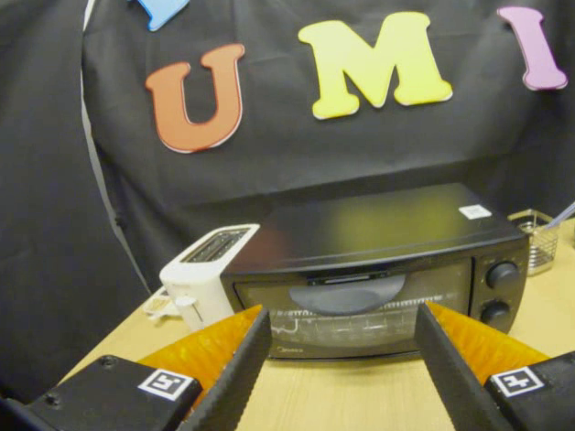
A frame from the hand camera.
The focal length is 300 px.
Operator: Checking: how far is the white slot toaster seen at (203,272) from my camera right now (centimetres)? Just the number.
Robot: 39.8
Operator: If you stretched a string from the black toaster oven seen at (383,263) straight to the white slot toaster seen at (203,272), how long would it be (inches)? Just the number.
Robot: 9.8
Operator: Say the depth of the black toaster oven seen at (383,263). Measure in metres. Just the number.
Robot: 0.256
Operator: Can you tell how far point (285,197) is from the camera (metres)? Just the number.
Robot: 0.754
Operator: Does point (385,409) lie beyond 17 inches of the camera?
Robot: No
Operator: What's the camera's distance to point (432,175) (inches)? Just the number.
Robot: 25.1
